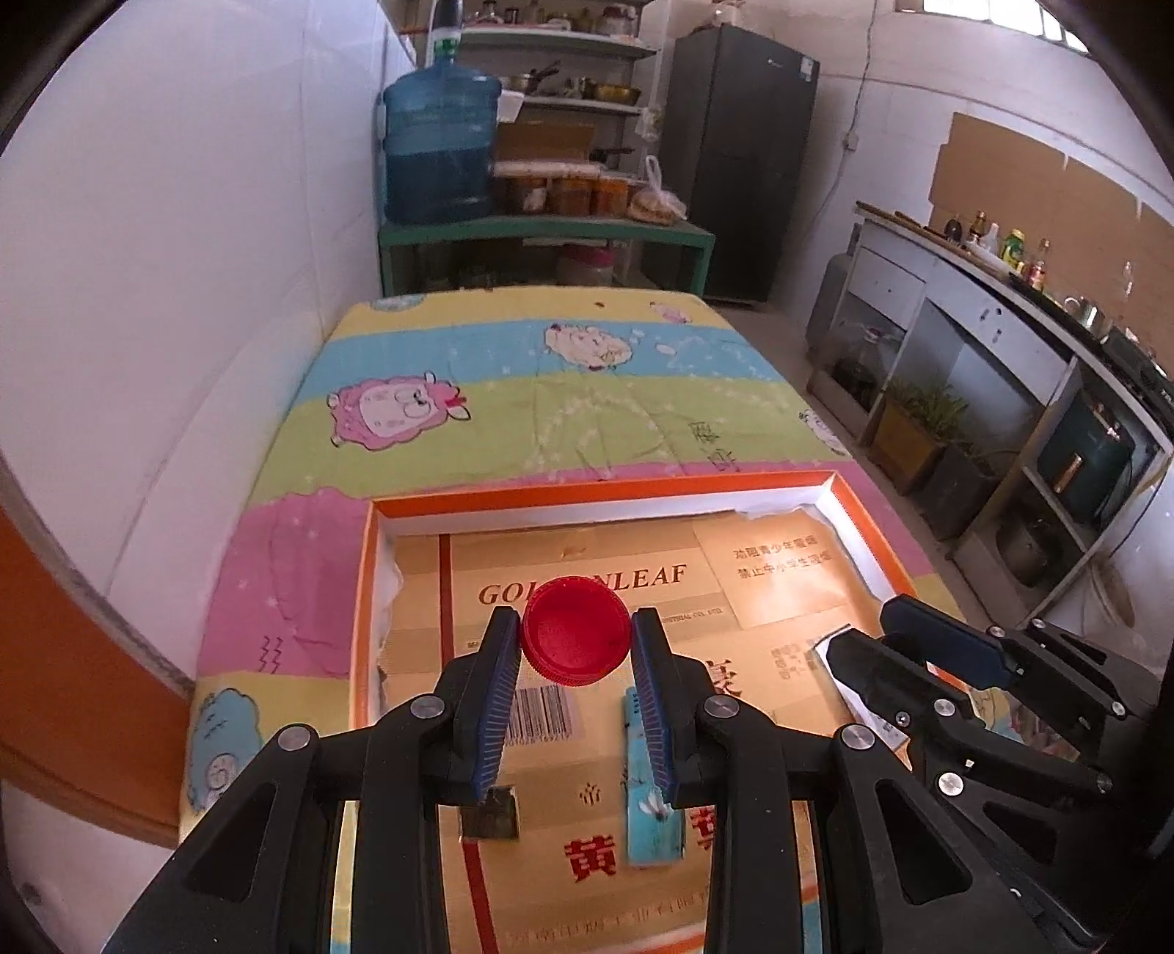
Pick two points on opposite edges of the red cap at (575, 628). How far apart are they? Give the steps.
Real size ≈ 3.0 cm
Endpoints: (575, 576), (575, 685)
Apparent size = 685 - 576 = 109 px
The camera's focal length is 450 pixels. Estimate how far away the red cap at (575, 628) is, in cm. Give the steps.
Depth = focal length × real size / apparent size = 450 × 3.0 / 109 = 12.4 cm
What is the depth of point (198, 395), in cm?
20.6
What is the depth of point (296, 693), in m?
0.18
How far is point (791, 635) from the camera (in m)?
0.22
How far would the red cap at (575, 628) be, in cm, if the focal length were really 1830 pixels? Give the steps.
Depth = focal length × real size / apparent size = 1830 × 3.0 / 109 = 50.4 cm
